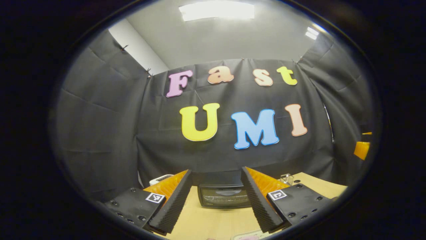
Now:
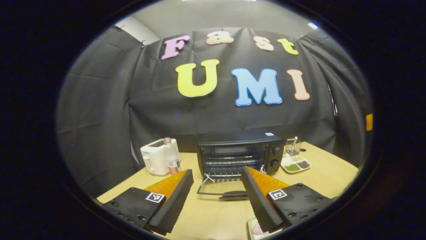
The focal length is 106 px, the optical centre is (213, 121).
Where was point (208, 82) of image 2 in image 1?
[209, 128]
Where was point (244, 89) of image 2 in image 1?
[242, 133]
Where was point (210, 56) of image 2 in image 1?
[212, 98]
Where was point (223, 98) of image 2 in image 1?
[223, 142]
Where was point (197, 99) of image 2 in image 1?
[199, 143]
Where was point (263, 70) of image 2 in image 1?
[261, 111]
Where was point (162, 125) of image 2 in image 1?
[168, 163]
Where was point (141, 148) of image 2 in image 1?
[150, 182]
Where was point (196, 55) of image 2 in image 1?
[198, 96]
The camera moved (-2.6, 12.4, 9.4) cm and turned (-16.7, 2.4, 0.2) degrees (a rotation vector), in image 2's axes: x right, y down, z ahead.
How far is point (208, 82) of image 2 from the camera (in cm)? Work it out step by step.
In image 1: (209, 128)
Lens distortion: too large to triangulate
Estimated depth ~ 72.2 cm
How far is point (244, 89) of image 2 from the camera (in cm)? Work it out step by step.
In image 1: (242, 133)
Lens distortion: too large to triangulate
Estimated depth ~ 70.6 cm
